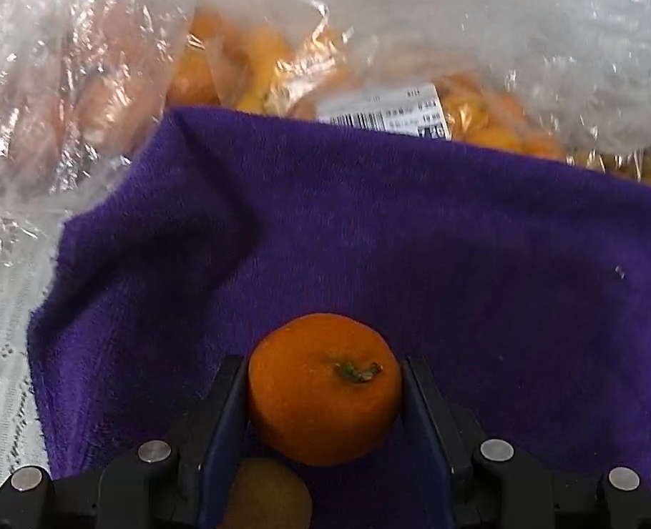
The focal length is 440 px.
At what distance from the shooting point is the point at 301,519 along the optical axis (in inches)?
3.88

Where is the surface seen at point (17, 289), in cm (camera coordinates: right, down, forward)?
(-12.2, 1.0, 14.3)

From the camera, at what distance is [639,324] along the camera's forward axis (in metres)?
0.17

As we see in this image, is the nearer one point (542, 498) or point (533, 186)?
point (542, 498)

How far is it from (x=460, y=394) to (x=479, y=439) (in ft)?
0.21

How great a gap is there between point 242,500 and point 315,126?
0.13 meters

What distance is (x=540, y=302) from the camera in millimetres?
170

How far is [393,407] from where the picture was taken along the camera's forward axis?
103 millimetres

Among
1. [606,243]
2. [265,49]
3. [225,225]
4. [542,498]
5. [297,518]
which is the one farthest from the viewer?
[606,243]

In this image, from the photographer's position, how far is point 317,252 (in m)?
0.17

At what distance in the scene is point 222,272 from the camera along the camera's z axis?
15.3 cm

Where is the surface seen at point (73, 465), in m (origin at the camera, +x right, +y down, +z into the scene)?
(-0.061, 0.049, 0.086)

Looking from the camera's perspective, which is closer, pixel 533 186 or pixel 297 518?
pixel 297 518

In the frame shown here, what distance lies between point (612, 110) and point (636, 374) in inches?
5.48

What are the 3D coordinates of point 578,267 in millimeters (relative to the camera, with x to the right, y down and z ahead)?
(119, 2, 184)

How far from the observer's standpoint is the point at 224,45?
17.1 centimetres

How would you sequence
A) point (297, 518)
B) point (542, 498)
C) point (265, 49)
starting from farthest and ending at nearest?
point (265, 49) → point (297, 518) → point (542, 498)

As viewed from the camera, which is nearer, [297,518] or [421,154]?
[297,518]

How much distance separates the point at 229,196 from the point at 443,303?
0.09 m

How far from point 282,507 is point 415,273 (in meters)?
0.10

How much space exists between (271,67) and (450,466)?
163mm

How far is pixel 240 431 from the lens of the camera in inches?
3.76

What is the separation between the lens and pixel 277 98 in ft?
0.56
